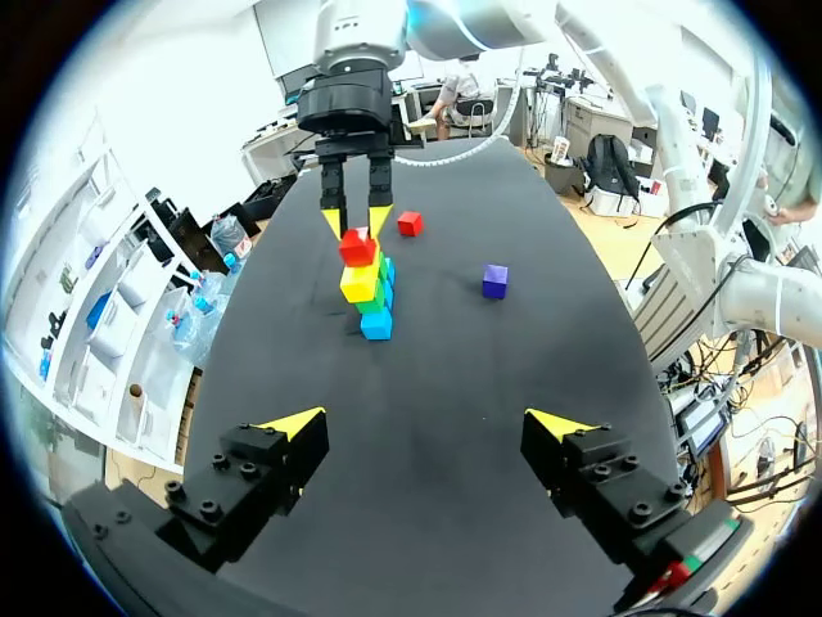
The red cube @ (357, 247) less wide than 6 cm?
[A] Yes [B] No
A
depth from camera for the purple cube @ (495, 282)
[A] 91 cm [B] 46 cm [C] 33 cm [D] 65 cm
C
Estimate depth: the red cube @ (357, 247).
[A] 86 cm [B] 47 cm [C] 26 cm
C
